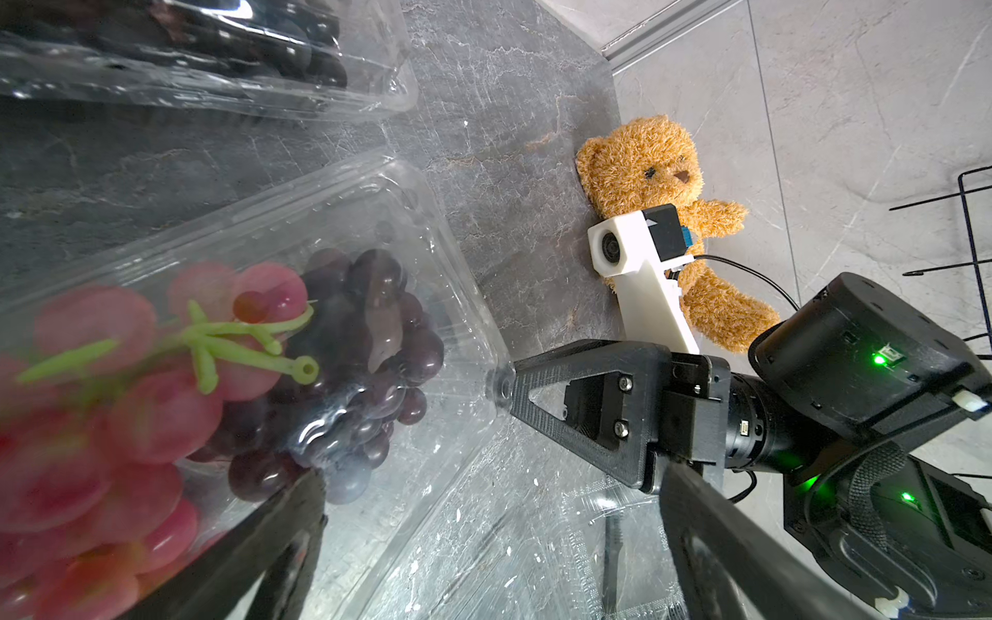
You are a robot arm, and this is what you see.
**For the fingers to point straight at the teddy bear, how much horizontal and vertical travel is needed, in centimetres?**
To aim the arm at the teddy bear, jog it 15.6 cm to the right and 3.4 cm up.

